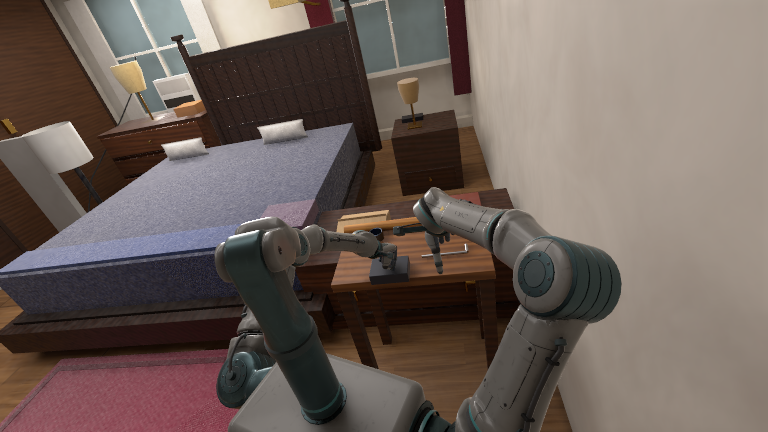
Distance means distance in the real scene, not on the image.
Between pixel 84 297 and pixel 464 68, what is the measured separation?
3985mm

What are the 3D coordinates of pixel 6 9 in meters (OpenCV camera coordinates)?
(-3.934, -2.152, 3.866)

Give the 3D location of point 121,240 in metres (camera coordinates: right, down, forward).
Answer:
(-1.676, 0.156, 2.368)

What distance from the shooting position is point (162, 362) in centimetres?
228.6

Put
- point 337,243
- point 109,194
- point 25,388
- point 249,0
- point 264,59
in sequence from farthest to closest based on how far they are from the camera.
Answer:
point 109,194
point 249,0
point 264,59
point 25,388
point 337,243

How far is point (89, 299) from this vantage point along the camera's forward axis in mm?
2351

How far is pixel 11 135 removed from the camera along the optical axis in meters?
3.771

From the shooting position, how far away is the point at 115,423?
6.520 feet

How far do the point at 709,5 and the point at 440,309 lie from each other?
1.762 meters

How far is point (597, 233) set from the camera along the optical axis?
3.228ft

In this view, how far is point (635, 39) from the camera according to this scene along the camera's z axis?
0.682 m

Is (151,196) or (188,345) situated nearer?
(188,345)

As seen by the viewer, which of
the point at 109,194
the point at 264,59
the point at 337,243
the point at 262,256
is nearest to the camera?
the point at 262,256

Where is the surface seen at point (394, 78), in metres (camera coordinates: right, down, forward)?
(0.130, -1.697, 4.578)

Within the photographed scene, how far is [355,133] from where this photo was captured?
3.651 meters

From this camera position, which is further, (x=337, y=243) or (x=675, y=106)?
(x=337, y=243)

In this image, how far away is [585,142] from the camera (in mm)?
989

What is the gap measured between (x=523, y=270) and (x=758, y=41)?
0.374 metres

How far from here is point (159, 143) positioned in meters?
3.916

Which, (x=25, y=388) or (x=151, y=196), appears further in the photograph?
(x=151, y=196)

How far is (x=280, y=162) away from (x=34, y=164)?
251.4 cm

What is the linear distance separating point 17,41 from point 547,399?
5.753 meters

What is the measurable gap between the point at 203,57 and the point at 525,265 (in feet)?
12.771
